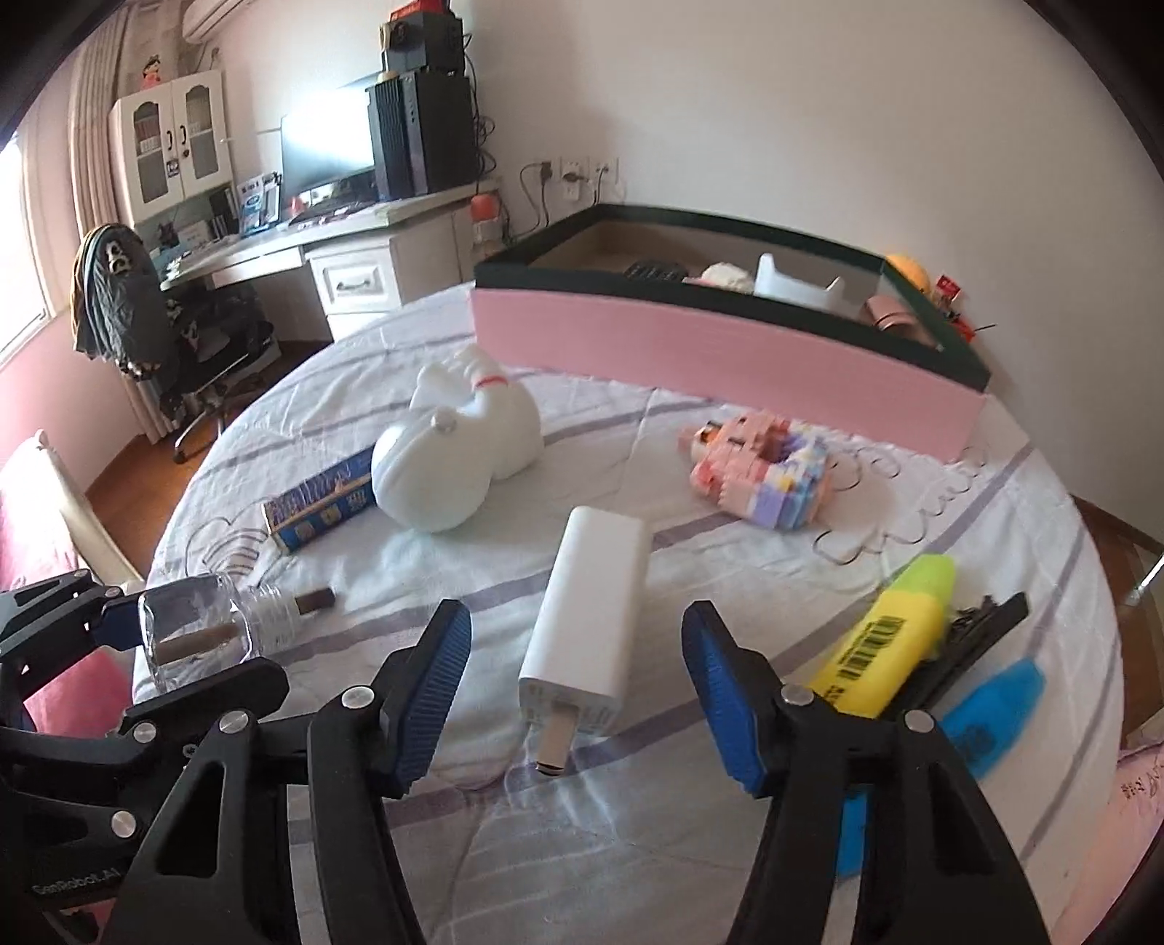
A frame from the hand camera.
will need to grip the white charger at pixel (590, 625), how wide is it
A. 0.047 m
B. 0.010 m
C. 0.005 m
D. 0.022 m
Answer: D.
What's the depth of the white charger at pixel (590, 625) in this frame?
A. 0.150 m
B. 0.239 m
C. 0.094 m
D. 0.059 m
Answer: C.
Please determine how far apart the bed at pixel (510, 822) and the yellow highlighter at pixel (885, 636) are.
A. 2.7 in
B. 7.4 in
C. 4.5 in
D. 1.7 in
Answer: C.
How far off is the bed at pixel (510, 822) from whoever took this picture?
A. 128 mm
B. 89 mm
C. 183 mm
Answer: B.
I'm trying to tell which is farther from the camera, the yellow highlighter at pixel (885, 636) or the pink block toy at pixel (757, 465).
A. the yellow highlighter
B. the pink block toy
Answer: B.
